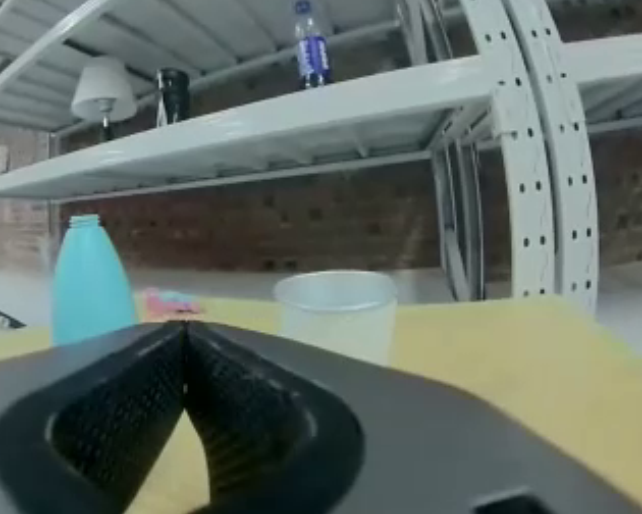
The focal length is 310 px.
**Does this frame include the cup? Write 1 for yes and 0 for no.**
1

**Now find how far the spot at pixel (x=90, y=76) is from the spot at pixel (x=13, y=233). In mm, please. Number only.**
1845

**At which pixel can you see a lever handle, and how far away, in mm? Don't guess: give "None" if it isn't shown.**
None

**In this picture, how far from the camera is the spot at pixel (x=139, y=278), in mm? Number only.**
1070

